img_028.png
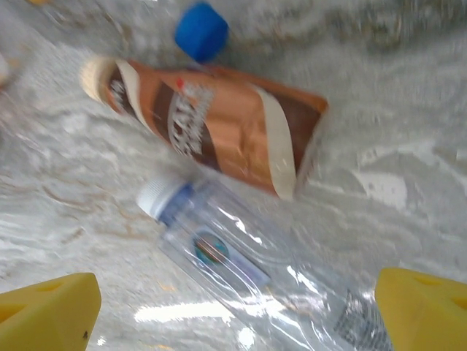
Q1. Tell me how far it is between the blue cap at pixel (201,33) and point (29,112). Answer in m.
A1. That's roughly 0.175 metres.

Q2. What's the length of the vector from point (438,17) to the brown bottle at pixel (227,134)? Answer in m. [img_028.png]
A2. ~0.151 metres

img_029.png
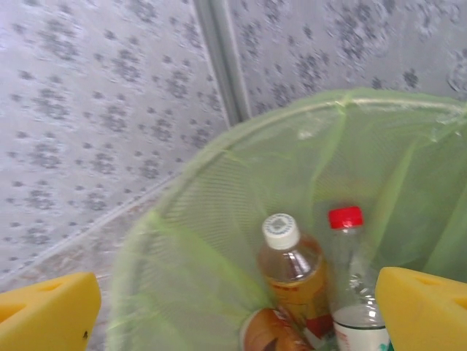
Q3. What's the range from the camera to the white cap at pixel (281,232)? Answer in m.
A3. Around 0.253 metres.

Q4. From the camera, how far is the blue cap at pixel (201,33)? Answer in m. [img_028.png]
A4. Roughly 0.162 metres.

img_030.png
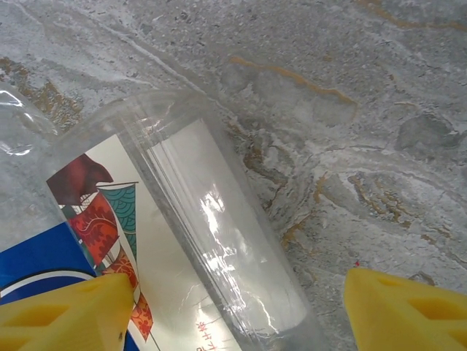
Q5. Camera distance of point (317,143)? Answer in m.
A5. Around 0.145 metres.

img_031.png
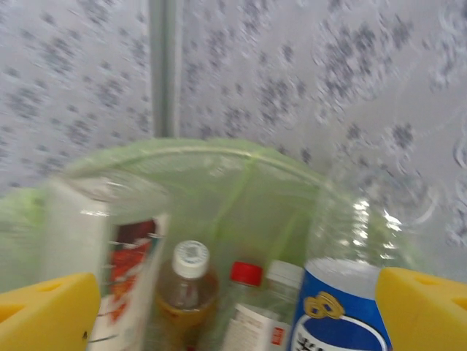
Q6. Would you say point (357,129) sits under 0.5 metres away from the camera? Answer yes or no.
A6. yes

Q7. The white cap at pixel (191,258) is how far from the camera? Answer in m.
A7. It's about 0.254 metres away.

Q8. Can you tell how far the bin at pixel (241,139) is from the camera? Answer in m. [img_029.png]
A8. Roughly 0.196 metres.

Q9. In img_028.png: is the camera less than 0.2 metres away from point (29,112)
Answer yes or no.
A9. no

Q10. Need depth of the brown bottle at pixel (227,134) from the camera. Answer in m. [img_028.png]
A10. Estimated at 0.139 metres.

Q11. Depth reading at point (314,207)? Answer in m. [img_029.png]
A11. Point (314,207) sits about 0.277 metres away.

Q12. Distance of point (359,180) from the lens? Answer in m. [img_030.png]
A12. Estimated at 0.146 metres.

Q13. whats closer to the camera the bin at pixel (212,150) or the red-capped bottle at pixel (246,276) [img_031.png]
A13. It's the bin.

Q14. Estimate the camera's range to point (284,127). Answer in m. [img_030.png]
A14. Around 0.144 metres.

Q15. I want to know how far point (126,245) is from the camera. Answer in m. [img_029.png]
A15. Around 0.165 metres.

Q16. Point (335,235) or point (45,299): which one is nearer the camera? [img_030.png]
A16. Looks like point (45,299).

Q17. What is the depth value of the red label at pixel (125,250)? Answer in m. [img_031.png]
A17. It's 0.149 metres away.

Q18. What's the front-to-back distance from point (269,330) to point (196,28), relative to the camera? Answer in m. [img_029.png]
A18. 0.144 metres more distance.

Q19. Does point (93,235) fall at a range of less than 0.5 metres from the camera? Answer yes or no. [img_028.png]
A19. yes

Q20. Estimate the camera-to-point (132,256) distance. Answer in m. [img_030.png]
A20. I'd estimate 0.089 metres.

